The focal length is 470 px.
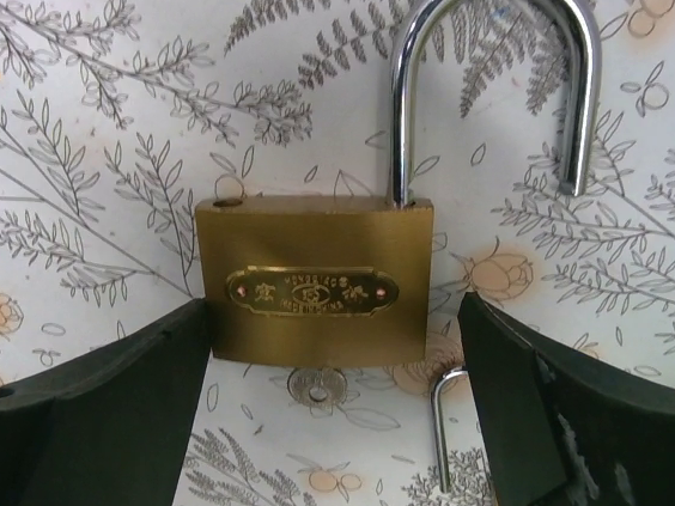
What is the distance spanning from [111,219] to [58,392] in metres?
0.084

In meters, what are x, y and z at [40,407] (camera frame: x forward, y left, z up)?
(0.065, 0.041, -0.021)

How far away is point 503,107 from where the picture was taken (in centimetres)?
12.8

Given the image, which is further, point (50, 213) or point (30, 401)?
point (50, 213)

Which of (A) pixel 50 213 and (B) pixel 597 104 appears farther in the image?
(A) pixel 50 213

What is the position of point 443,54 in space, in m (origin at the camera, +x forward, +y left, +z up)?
(0.124, -0.028, 0.053)

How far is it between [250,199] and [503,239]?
7.7 cm

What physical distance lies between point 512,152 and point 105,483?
4.89 inches

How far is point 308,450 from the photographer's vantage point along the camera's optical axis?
17.9 cm

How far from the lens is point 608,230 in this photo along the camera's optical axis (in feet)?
0.458

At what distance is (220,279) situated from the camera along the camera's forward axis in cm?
13.6

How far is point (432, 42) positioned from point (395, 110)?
2.0cm

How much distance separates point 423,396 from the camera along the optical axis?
167 mm

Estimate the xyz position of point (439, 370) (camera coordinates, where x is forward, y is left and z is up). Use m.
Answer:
(0.162, -0.035, -0.040)

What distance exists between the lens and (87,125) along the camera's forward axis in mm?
137

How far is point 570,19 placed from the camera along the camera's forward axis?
4.62 inches

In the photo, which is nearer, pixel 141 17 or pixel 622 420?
pixel 622 420

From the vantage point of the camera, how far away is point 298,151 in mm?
136

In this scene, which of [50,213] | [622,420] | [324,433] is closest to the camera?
[622,420]

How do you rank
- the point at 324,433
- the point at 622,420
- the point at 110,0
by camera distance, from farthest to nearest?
1. the point at 324,433
2. the point at 110,0
3. the point at 622,420

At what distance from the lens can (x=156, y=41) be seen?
0.417 feet

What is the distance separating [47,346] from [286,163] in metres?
0.111

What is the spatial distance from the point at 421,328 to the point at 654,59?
9.6 centimetres
